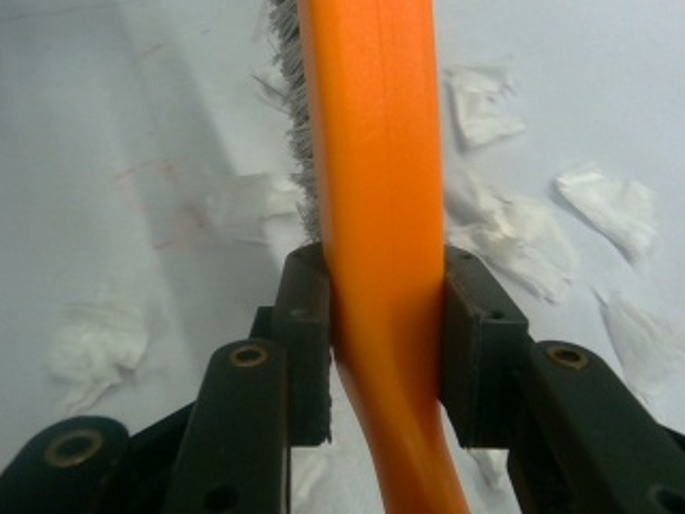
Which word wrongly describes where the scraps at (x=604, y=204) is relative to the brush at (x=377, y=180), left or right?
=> Left.
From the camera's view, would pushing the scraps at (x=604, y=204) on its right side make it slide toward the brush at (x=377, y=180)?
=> Yes.
